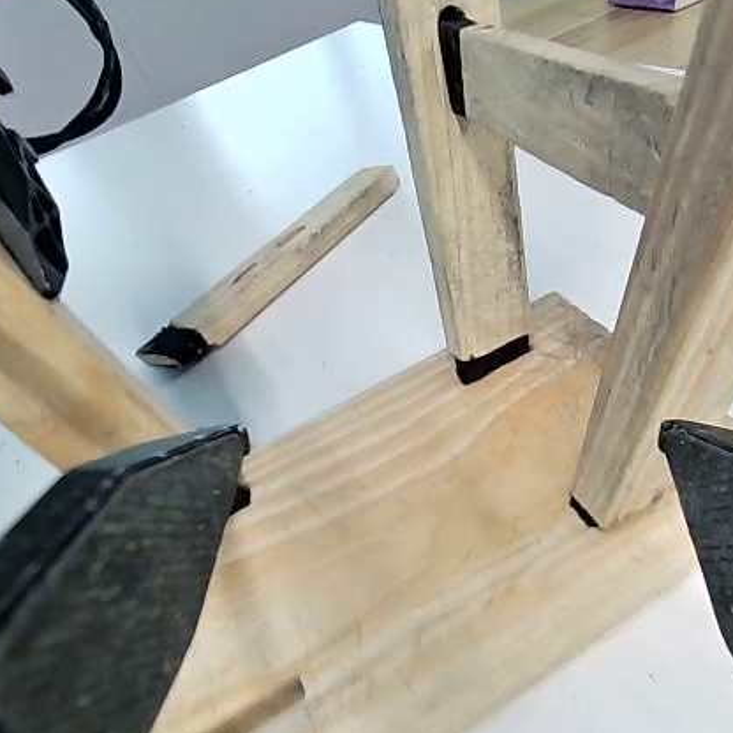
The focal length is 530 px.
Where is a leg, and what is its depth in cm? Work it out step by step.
Location: (460, 164)
Edge pixels: (415, 180), (511, 163)
Size in the image = √((511 − 415)² + (180 − 163)²) = 97 px
Physical size ≈ 3.6 cm
Depth = focal length × physical size ÷ size in the image = 530 × 3.6 ÷ 97 = 19.7 cm
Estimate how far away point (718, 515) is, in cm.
8.3
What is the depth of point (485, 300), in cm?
23.7
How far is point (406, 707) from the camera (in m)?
0.177
